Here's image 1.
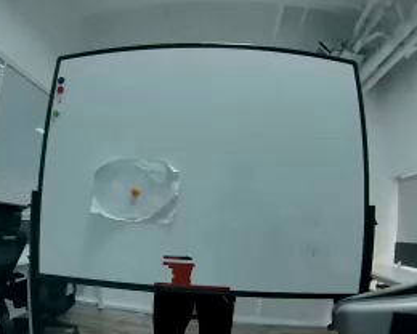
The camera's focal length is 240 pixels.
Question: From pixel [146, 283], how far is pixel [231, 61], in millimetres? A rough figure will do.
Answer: The segment joining pixel [146, 283] and pixel [231, 61] has a length of 856 millimeters.

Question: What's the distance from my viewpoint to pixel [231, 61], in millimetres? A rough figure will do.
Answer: The estimated depth of pixel [231, 61] from the camera is 924 millimeters.

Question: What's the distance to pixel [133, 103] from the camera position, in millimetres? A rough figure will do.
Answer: From the lens, pixel [133, 103] is about 879 millimeters away.

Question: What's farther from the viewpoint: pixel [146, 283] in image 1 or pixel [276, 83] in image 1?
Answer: From the camera's viewpoint, the farther of pixel [146, 283] in image 1 and pixel [276, 83] in image 1 is pixel [276, 83] in image 1.

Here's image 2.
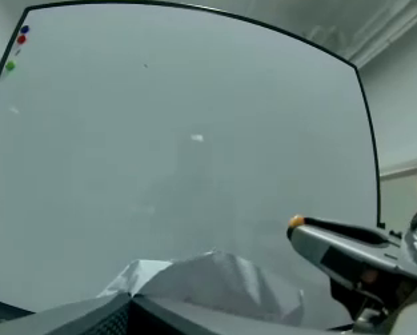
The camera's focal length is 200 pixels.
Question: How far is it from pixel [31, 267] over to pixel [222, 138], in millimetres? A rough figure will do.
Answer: Straight-line distance, pixel [31, 267] to pixel [222, 138]: 516 millimeters.

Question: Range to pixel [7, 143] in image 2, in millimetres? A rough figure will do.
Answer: The distance between the lens and pixel [7, 143] in image 2 is 311 millimeters.

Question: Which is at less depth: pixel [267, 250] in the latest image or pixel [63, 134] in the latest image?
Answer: Of pixel [267, 250] in the latest image and pixel [63, 134] in the latest image, nearest the camera position is pixel [63, 134] in the latest image.

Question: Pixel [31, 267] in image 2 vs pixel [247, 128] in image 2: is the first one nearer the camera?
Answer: Yes.

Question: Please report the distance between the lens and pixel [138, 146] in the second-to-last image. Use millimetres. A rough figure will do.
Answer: Pixel [138, 146] in the second-to-last image appears at a camera distance of 836 millimeters.

